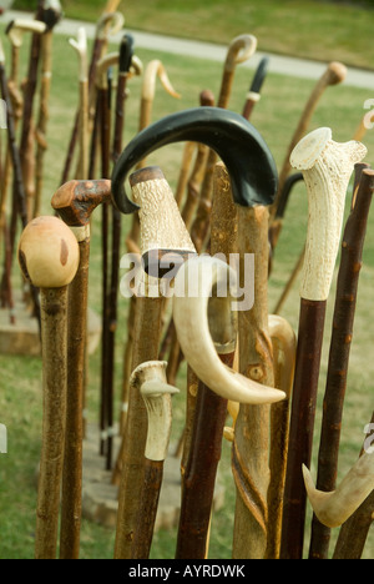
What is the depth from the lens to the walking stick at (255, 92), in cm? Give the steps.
Edge pixels: (265, 56), (246, 119)
Physical span parallel to the image plane ≈ 9.9 cm
Span in pixels = sqrt((265 - 246)^2 + (119 - 56)^2) = 66 px
Focal length ≈ 1700 px
Distance from the camera = focal length * physical span / span in pixels = 1700 * 9.9 / 66 = 255.0 cm
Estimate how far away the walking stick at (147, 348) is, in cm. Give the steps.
Edge pixels: (147, 167), (130, 556)
Physical span parallel to the image plane ≈ 34.7 cm
Span in pixels = sqrt((147 - 130)^2 + (556 - 167)^2) = 389 px
Distance from the camera = focal length * physical span / span in pixels = 1700 * 34.7 / 389 = 151.6 cm
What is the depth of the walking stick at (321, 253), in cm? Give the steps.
Edge pixels: (346, 141), (281, 558)
Physical span parallel to the image plane ≈ 37.3 cm
Span in pixels = sqrt((346 - 281)^2 + (558 - 141)^2) = 422 px
Distance from the camera = focal length * physical span / span in pixels = 1700 * 37.3 / 422 = 150.3 cm
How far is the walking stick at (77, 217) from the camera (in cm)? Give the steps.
Edge pixels: (77, 180), (77, 558)
Physical span parallel to the image plane ≈ 35.7 cm
Span in pixels = 558 - 180 = 378 px
Distance from the camera = focal length * physical span / span in pixels = 1700 * 35.7 / 378 = 160.6 cm
